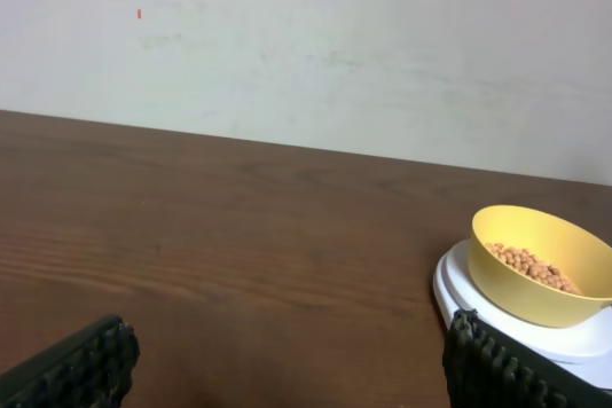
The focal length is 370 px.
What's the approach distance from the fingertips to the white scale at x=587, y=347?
13.1 centimetres
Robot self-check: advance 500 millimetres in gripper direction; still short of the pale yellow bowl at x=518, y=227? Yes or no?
No
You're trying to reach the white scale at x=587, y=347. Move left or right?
Right
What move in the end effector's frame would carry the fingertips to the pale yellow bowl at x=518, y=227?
21.5 centimetres to the right / 10.0 centimetres down / 23.9 centimetres forward
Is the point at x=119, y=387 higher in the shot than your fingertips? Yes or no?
No
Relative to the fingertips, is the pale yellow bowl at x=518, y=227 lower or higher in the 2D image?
Higher
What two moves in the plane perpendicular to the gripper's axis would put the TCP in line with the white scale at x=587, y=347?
22.0 centimetres to the right / 14.3 centimetres down
